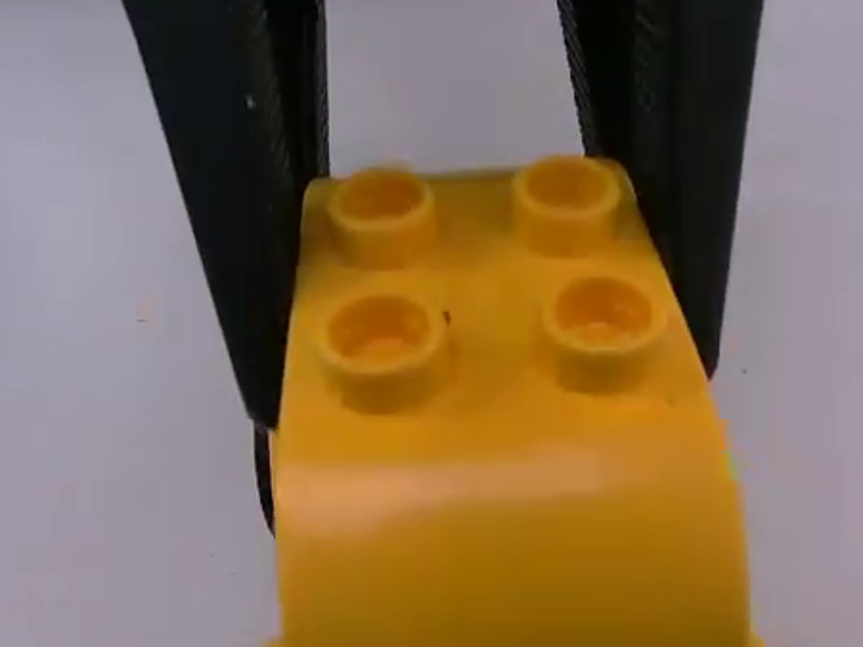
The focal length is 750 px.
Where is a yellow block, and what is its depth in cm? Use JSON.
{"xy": [511, 525], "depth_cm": 5.4}
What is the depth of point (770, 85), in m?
0.206
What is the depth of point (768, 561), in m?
0.120
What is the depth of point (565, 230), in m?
0.066
